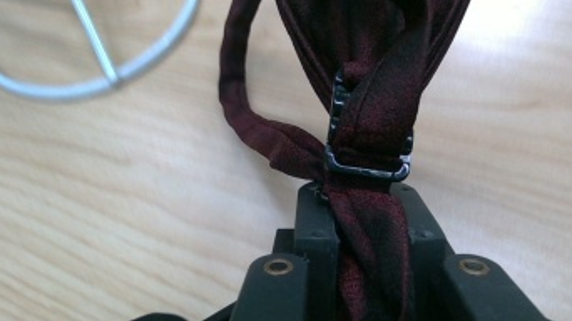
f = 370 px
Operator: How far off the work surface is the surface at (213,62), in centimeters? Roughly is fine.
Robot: It's 0 cm up.
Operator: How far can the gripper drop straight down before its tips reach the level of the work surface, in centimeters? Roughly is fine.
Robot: The drop is 5 cm.
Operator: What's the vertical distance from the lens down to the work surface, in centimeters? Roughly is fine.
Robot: The camera is at 16 cm.
